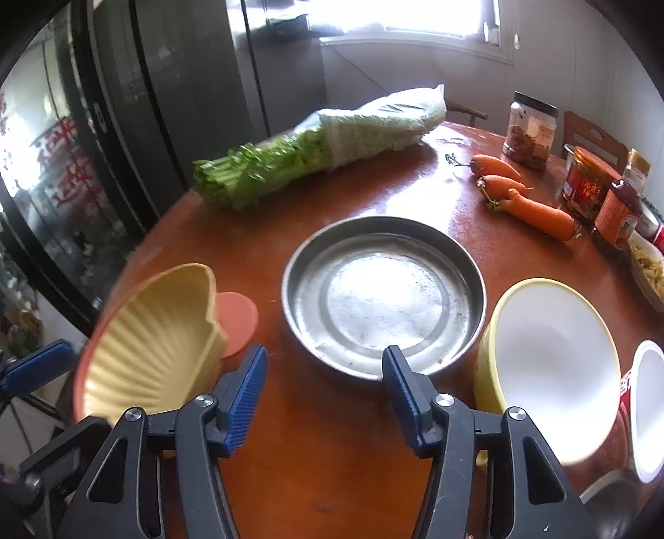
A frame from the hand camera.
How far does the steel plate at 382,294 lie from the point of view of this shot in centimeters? 18.5 cm
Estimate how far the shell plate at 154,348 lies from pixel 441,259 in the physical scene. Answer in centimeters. 23.6 cm
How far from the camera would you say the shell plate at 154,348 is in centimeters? 15.8 cm
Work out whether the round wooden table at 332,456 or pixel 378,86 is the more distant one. Pixel 378,86
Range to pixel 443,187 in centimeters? 27.8 cm
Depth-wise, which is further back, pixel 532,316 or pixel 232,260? Pixel 232,260
